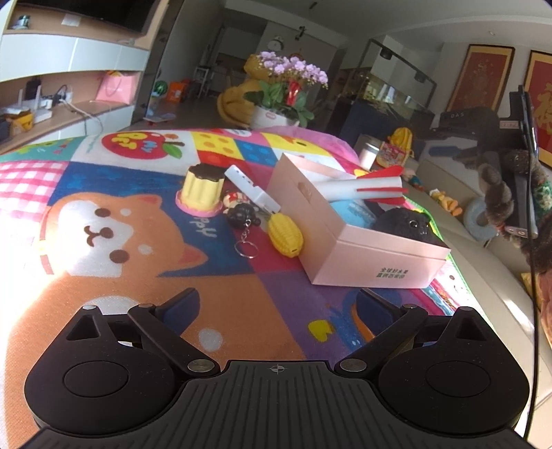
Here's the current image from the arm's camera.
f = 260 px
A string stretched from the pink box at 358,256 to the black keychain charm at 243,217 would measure 119 millimetres.
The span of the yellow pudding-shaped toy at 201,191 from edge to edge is 43 millimetres.
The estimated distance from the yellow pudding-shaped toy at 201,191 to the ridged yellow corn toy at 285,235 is 98 millimetres.
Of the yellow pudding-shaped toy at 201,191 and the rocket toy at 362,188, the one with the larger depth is the rocket toy.
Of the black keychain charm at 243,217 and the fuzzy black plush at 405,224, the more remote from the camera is the fuzzy black plush.
